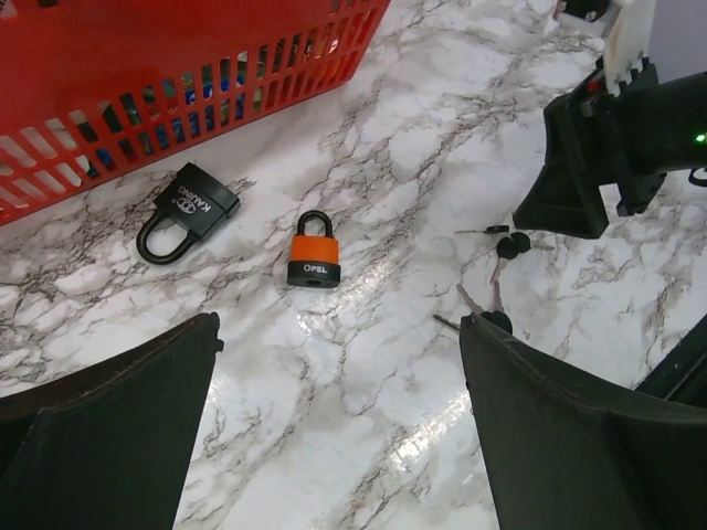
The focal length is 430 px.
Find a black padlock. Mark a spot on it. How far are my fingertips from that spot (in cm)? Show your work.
Where the fingertips would meet: at (337, 324), depth ≈ 14.9 cm
Black padlock: at (194, 199), depth ≈ 36.2 cm
Forward = object depth - fingertip depth = 36.2 - 14.9 = 21.3 cm
Right of the fingertips ≈ -12.9 cm
Down from the fingertips ≈ -7.8 cm
Total distance = √(forward² + right² + down²) = √(21.3² + (-12.9)² + (-7.8)²) = 26.1 cm
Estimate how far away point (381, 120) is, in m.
0.46
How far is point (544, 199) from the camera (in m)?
0.33
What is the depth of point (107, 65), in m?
0.26
